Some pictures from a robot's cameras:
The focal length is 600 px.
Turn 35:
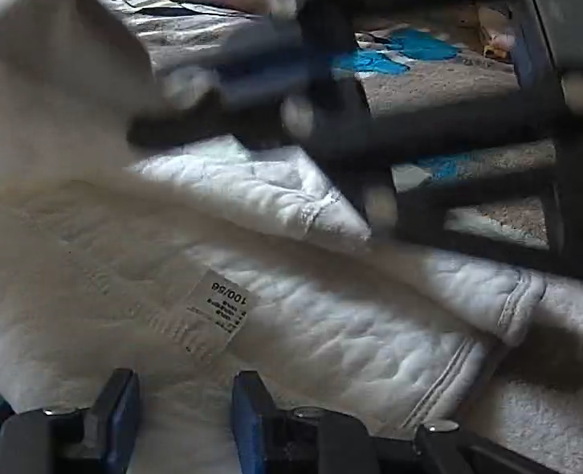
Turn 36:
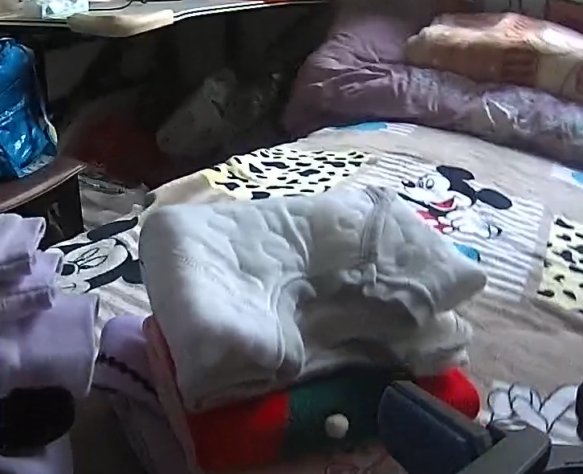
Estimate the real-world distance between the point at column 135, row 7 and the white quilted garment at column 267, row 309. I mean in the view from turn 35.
46.4 centimeters
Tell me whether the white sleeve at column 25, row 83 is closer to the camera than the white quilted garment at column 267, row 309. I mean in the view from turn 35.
yes
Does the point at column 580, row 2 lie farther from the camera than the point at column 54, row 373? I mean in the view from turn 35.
no
